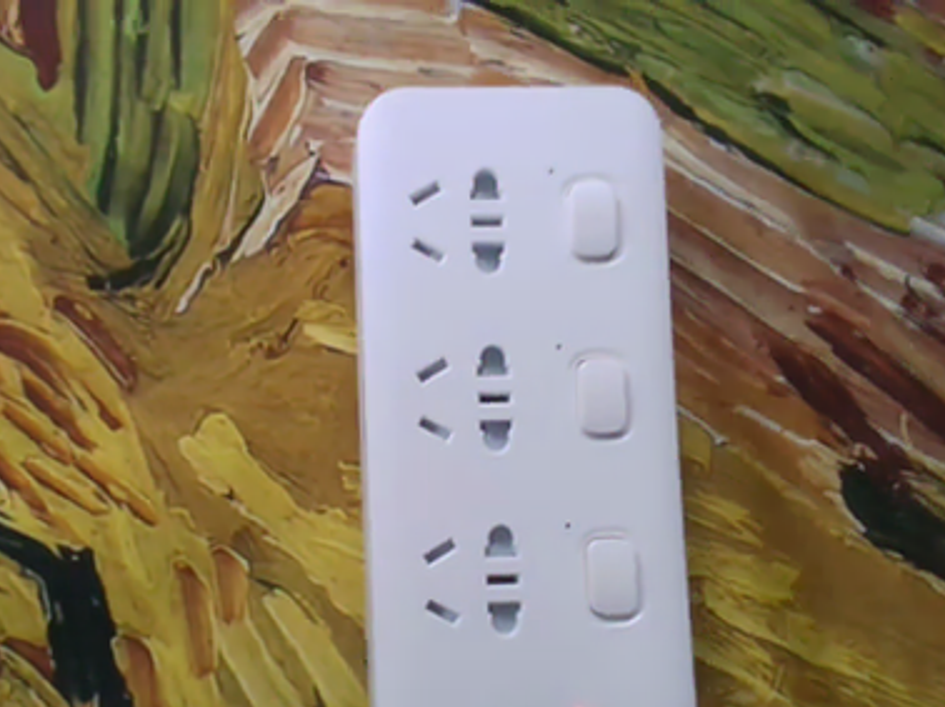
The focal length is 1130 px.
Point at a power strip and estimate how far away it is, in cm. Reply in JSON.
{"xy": [521, 413], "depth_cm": 25.8}
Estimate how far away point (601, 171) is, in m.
0.264
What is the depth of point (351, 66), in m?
0.291
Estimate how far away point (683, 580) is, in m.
0.259
